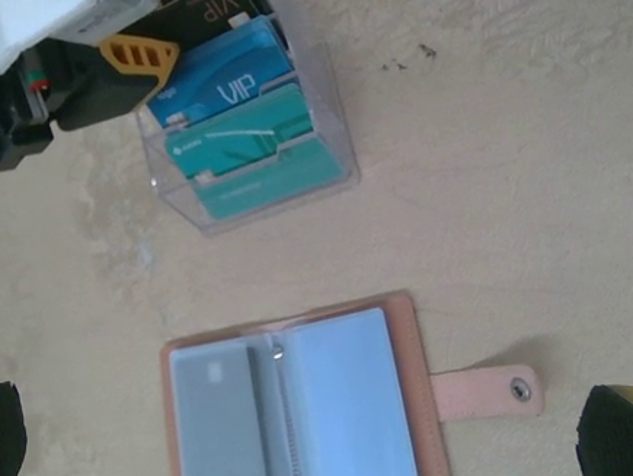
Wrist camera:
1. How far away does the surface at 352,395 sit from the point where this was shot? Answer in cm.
Estimated at 29.2 centimeters.
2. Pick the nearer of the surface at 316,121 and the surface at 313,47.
The surface at 316,121.
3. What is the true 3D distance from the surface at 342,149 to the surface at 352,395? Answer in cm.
Just about 12.9 centimeters.
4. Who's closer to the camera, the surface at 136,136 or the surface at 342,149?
The surface at 342,149 is closer.
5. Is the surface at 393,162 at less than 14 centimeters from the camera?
No.
